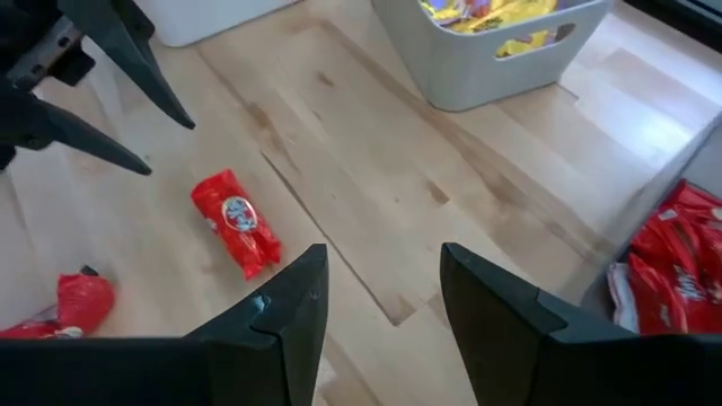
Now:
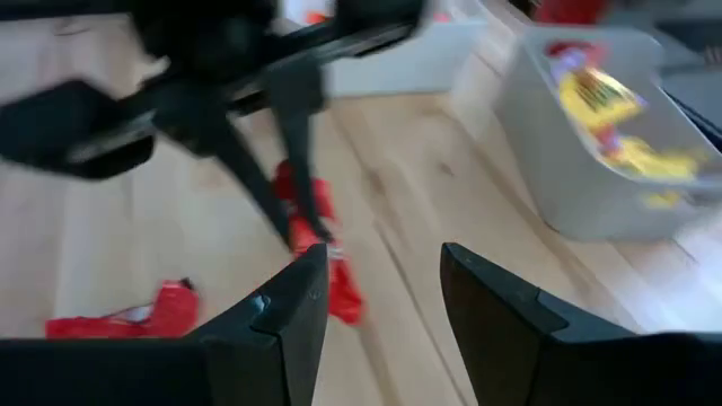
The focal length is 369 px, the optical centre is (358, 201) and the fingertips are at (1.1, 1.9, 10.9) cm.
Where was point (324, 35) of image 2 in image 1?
out of view
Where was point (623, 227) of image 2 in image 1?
[500, 85]
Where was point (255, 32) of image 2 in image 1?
out of view
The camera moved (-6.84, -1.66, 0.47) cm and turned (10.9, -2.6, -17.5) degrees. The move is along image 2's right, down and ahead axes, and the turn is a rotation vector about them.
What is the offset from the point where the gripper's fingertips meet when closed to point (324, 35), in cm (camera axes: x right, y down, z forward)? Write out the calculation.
Same point in image 1: out of view, so can't triangulate
Estimated depth ≈ 16.1 cm
Right of the camera = (x − centre x) × depth ÷ focal length = (324 − 358) × 16.1 ÷ 369 = -1.5 cm
Down from the camera = (y − centre y) × depth ÷ focal length = (35 − 201) × 16.1 ÷ 369 = -7.2 cm
From the fingertips = (right, down, depth) − fingertips = (-1.5, -7.2, 16.1) − (1.1, 1.9, 10.9) = (-2.6, -9.1, 5.2) cm
Between the fingers? no
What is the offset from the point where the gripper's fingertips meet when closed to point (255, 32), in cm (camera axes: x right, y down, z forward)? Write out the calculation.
Same point in image 1: out of view, so can't triangulate
Estimated depth ≈ 15.2 cm
Right of the camera = (x − centre x) × depth ÷ focal length = (255 − 358) × 15.2 ÷ 369 = -4.2 cm
Down from the camera = (y − centre y) × depth ÷ focal length = (32 − 201) × 15.2 ÷ 369 = -7.0 cm
From the fingertips = (right, down, depth) − fingertips = (-4.2, -7.0, 15.2) − (1.1, 1.9, 10.9) = (-5.3, -8.9, 4.3) cm
Between the fingers? no
